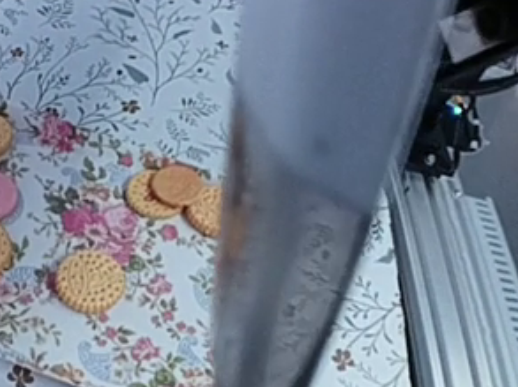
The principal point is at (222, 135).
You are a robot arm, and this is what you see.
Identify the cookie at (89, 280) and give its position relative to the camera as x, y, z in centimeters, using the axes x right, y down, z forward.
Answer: (-8.9, 9.7, 38.8)
